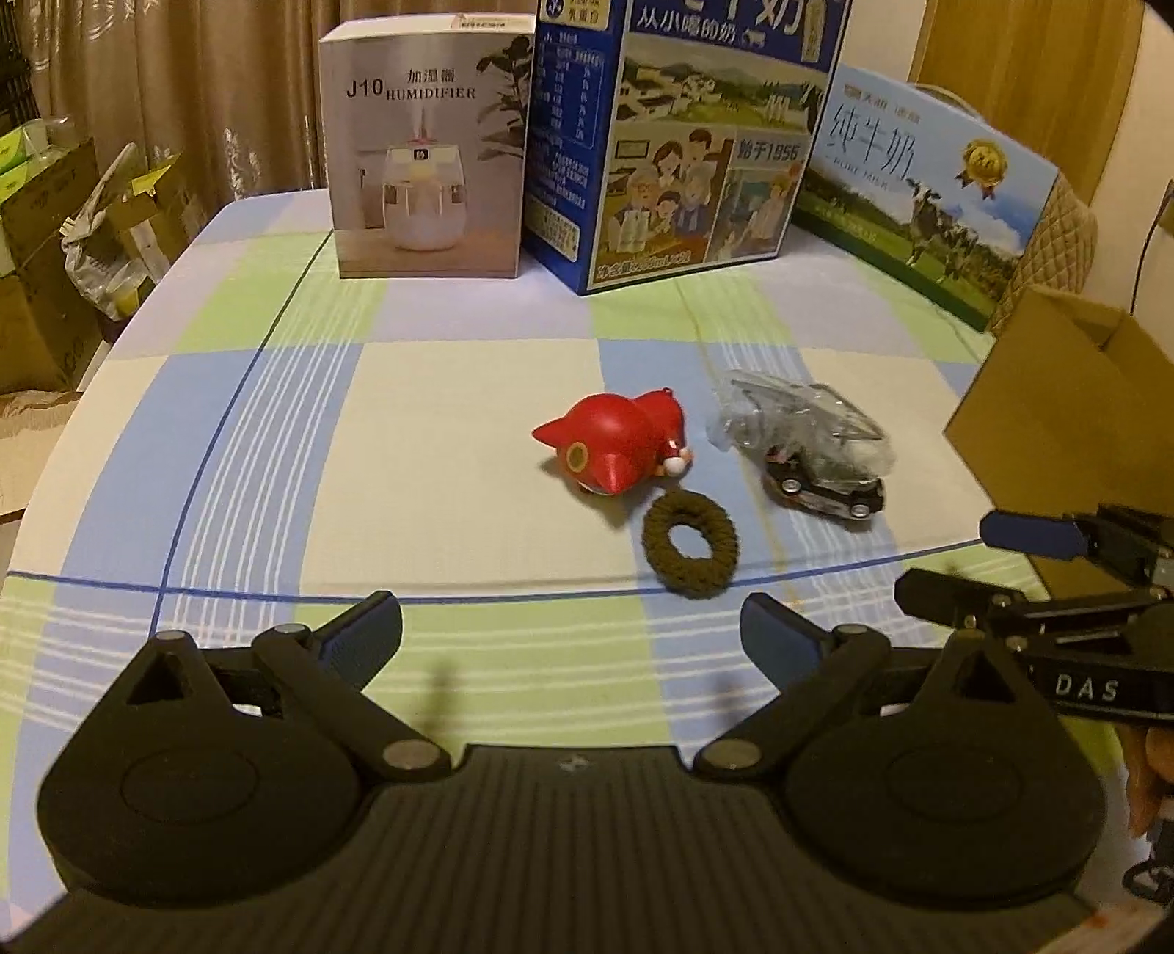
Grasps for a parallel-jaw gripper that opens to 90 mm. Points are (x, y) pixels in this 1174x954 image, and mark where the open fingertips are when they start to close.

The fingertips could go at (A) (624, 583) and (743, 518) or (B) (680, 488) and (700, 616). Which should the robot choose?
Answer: A

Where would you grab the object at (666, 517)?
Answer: [[616, 573], [747, 523]]

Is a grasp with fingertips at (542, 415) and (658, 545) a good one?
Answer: Yes

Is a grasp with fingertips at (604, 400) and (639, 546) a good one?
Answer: Yes

